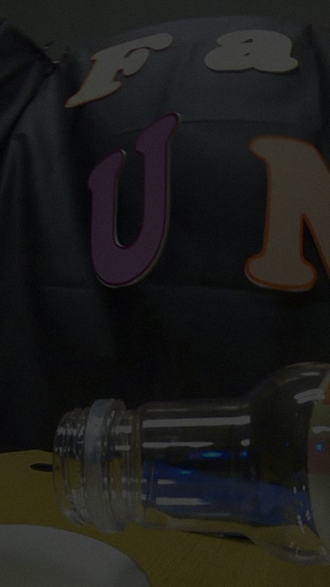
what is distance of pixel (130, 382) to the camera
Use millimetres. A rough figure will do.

636

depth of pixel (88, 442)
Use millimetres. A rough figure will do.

93

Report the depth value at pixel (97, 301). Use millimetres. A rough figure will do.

705

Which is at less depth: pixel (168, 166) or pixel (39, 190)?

pixel (168, 166)

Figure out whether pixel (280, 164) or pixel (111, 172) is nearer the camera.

pixel (280, 164)

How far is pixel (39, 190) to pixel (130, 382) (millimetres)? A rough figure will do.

540

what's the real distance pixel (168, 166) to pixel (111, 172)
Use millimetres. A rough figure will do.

170

